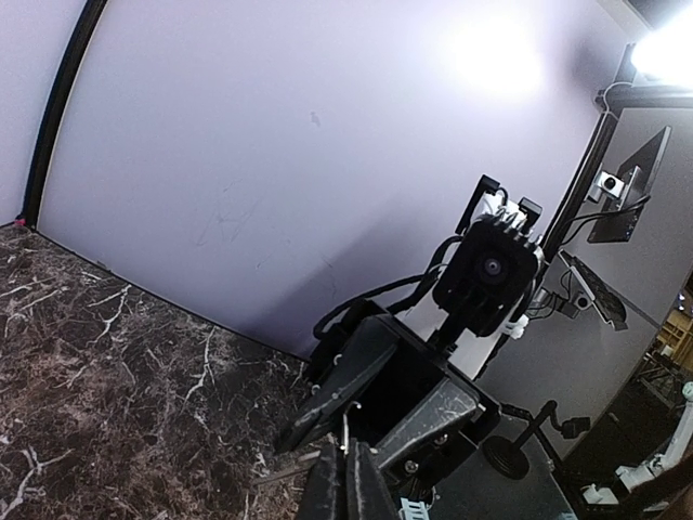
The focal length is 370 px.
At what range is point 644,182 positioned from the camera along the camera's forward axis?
1.601 feet

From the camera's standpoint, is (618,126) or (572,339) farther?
(572,339)

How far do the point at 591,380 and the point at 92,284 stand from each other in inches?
56.32

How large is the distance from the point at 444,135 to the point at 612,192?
375 mm

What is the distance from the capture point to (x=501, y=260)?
148 mm

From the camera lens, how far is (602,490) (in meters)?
0.594

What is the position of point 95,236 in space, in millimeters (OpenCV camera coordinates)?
(-492, -51, 647)

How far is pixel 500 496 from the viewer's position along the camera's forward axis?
0.497 m

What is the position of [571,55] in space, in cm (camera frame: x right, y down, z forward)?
(46.2, -40.6, 55.5)

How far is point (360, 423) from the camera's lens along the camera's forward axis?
187 mm

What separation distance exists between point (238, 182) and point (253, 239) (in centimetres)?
10.7

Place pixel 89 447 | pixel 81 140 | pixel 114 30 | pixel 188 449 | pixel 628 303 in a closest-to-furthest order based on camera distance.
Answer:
1. pixel 89 447
2. pixel 188 449
3. pixel 114 30
4. pixel 81 140
5. pixel 628 303

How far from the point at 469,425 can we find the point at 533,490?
0.584 m

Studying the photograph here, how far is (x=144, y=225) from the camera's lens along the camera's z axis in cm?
64.4

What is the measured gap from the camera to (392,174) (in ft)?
2.066

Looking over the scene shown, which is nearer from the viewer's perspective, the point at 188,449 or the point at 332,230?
the point at 188,449

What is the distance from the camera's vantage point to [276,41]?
1.807ft

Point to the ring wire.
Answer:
(347, 429)
